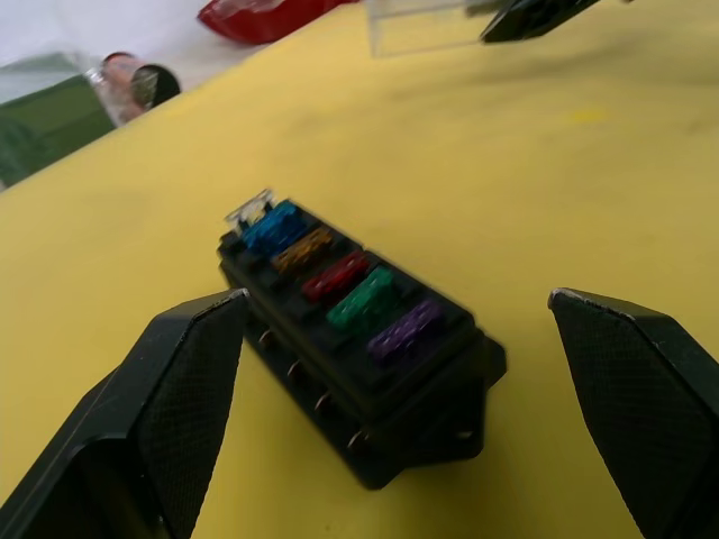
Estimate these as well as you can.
From this vantage point, how far off is the fuse box near (361, 348), in inches? Digits only.
4.4
From this vantage point, how far off is the spot at pixel (334, 494), in inches? Digits only.
4.4
From this vantage point, how far off is the spot at pixel (351, 250), in inches? Digits only.
5.6
From this vantage point, how far off is the spot at pixel (604, 346), in inches? Digits only.
3.2
From this vantage point, how far off is the spot at pixel (462, 522), in inches? Digits only.
3.8
From this vantage point, how far off is the spot at pixel (243, 259), in inches? Digits only.
6.0
how about the spot at pixel (438, 356), is it farther than 5.5 inches from the camera
No.
